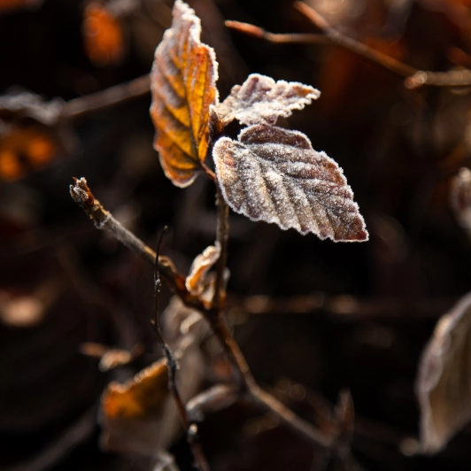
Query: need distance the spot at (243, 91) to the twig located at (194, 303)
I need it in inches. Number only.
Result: 2.2
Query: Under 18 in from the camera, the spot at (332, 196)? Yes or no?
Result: yes
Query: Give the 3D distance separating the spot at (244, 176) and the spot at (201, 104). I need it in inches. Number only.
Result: 1.0
